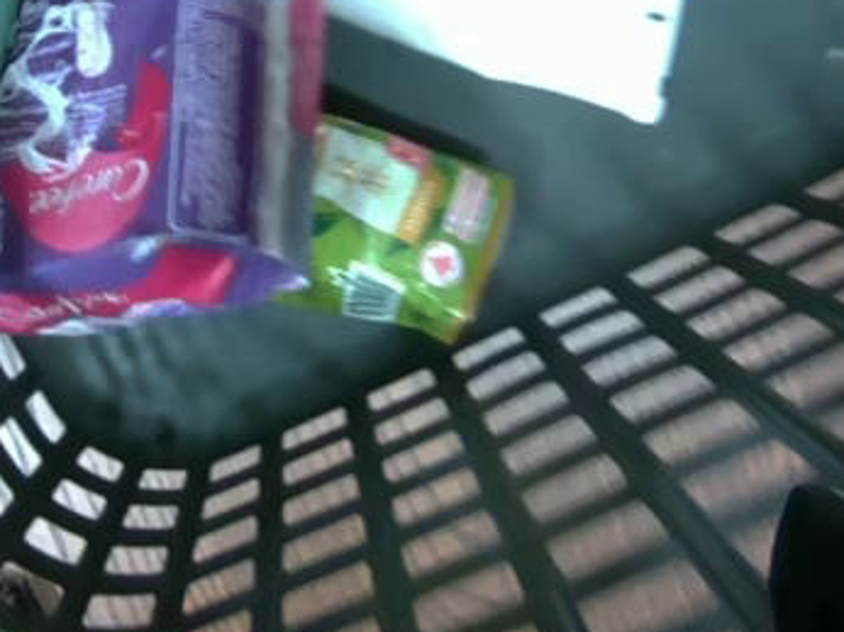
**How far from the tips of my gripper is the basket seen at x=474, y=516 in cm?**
I estimate 14.4 centimetres.

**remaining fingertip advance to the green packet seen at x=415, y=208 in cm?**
Approximately 17.2 centimetres.

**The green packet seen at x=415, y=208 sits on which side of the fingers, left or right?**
Right, that's it.

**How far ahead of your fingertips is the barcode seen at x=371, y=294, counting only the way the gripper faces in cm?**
Something like 17.0 centimetres.

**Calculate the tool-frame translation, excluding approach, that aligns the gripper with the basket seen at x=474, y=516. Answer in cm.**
You'd move 3.8 centimetres right and 9.6 centimetres down.

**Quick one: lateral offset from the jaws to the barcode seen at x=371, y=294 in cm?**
Should be 1.0 centimetres right.

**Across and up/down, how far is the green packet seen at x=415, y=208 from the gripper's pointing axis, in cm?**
Shift 2.4 centimetres right and 3.1 centimetres down.

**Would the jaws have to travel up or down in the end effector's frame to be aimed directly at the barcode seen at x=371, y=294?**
Move down.

